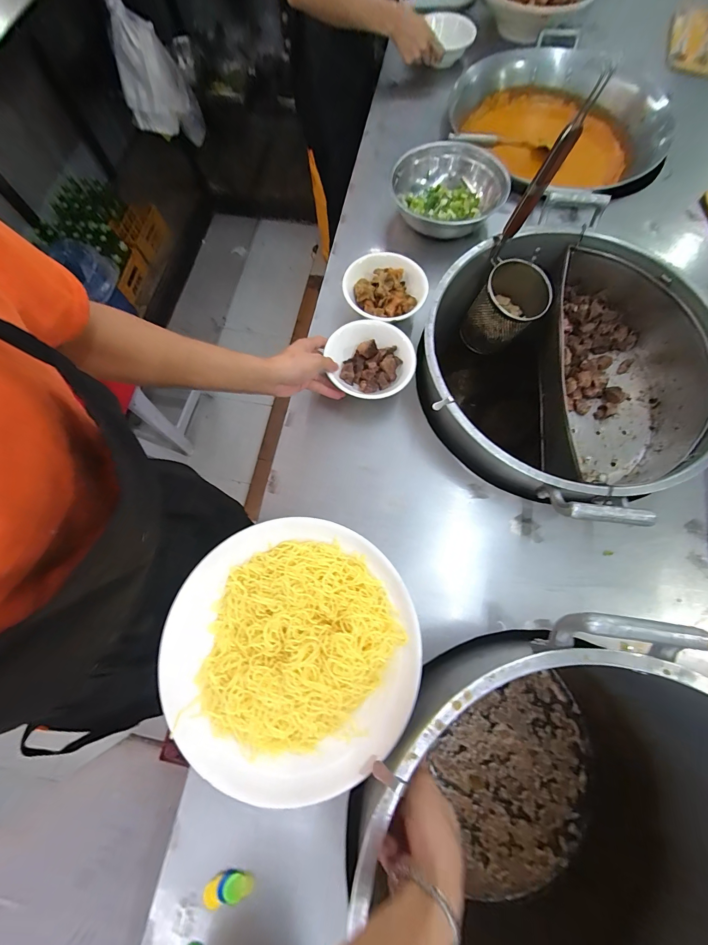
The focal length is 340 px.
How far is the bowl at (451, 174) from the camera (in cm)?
68.8
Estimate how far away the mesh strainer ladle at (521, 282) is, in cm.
56.9
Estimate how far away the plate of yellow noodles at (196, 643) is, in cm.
40.0
